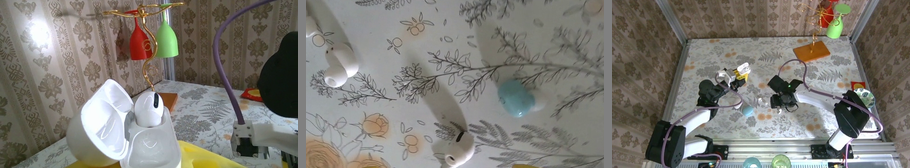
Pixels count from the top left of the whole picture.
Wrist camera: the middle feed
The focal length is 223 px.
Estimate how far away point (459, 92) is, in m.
0.14
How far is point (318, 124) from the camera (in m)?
0.16
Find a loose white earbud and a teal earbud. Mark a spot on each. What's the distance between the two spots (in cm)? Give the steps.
Loose white earbud: at (457, 152), depth ≈ 12.7 cm
Teal earbud: at (516, 98), depth ≈ 11.9 cm
Difference in the image plane ≈ 4.4 cm
Depth difference = 12.7 − 11.9 = 0.8 cm
Total distance = √(difference in the image plane² + depth difference²) = √(4.4² + 0.8²) = 4.5 cm
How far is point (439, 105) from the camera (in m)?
0.14
